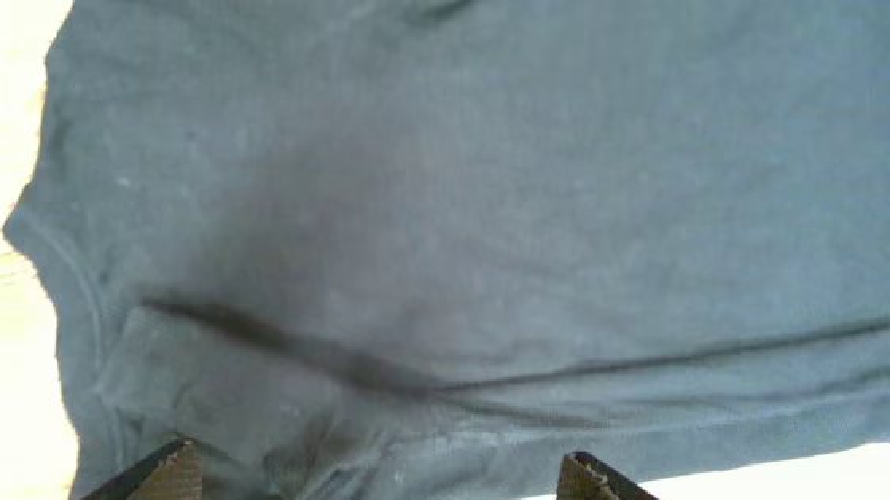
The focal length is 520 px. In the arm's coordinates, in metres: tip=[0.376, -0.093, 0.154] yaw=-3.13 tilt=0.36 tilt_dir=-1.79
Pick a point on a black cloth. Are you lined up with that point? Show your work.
Black cloth: at (446, 239)
Spot straight below the gripper: (352, 321)
Error right in the picture ≈ 0.046 m
Error up in the picture ≈ 0.040 m
Picture right, in the arm's axes = (cos(yaw), sin(yaw)) = (cos(-3.13), sin(-3.13)) = (-1.000, -0.012)
Picture up, in the arm's axes = (-sin(yaw), cos(yaw)) = (0.012, -1.000)
Move = error right × picture right + error up × picture up = 0.046 × (-1.000, -0.012) + 0.040 × (0.012, -1.000) = (-0.046, -0.041) m
Target = tip + move = (0.376, -0.093) + (-0.046, -0.041) = (0.330, -0.134) m
Length of the move = √((-0.046)² + (-0.041)²) = 0.062 m
Lined up (within 0.02 m)? 0.062 ≥ 0.02, so no
